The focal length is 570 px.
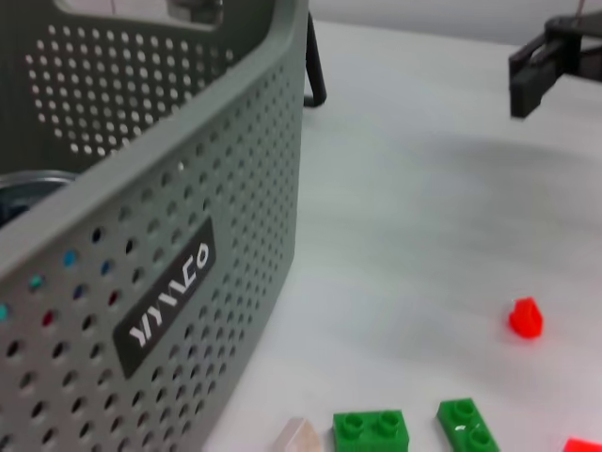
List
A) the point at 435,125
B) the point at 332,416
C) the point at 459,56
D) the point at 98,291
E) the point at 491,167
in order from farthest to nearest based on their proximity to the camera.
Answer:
the point at 459,56 → the point at 435,125 → the point at 491,167 → the point at 332,416 → the point at 98,291

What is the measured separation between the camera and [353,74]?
2.111 feet

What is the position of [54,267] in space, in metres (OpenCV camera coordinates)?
(-0.054, 0.008, 0.128)

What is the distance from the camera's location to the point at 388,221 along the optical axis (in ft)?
1.32

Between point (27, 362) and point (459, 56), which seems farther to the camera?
point (459, 56)

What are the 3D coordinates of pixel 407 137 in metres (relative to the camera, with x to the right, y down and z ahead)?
(0.101, -0.082, 0.513)

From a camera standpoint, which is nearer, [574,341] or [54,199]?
[54,199]

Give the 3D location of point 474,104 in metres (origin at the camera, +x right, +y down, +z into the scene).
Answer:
(0.180, -0.126, 0.578)

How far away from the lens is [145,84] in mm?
362

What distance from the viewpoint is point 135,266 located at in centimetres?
15.8

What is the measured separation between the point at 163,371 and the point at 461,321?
0.624 feet

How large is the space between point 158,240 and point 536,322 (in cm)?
22.5

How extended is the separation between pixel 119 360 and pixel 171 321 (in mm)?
27

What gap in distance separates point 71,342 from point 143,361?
0.04m

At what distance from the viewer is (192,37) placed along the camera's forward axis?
0.33m

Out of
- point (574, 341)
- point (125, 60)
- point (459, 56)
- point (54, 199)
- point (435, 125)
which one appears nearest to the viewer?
point (54, 199)

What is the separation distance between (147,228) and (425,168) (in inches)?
13.61

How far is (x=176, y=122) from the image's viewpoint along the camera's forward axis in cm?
15.8

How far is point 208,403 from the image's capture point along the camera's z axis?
231 mm

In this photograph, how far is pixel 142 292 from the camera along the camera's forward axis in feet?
0.54

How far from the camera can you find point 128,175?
0.13 m

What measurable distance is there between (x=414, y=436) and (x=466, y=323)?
8.4 cm

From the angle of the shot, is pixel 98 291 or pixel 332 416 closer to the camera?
pixel 98 291
